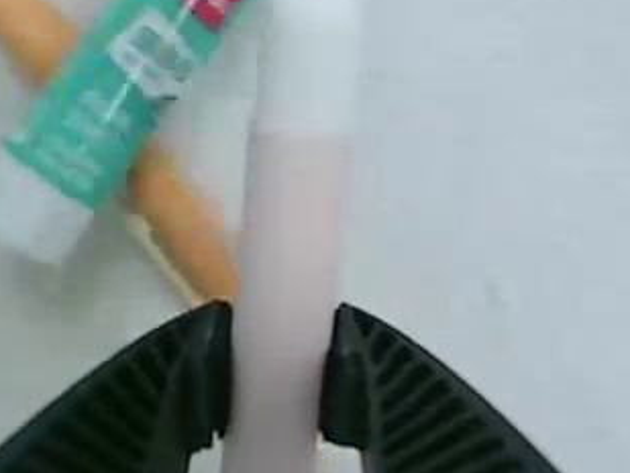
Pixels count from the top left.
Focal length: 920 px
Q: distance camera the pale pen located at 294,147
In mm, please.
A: 120 mm
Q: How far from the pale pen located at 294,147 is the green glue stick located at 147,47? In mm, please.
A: 51 mm
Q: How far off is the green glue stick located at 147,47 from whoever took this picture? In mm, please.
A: 157 mm
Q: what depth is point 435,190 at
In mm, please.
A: 175 mm
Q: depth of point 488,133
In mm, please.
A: 172 mm
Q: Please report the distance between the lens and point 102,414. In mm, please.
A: 105 mm
